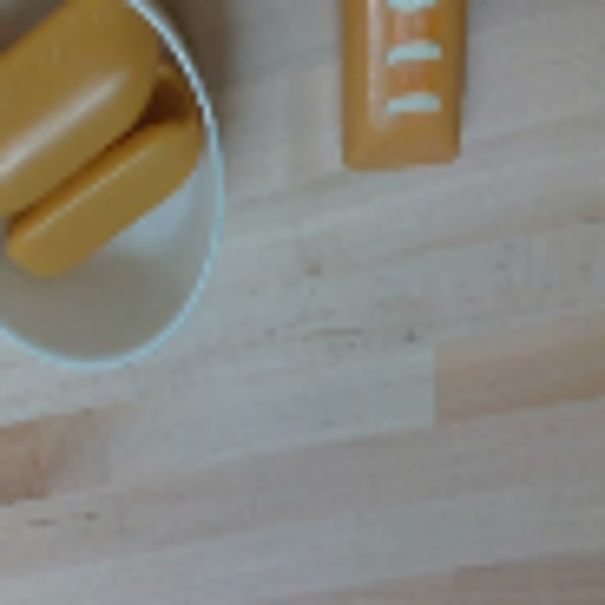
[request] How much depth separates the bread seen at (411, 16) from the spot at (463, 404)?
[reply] 10 cm
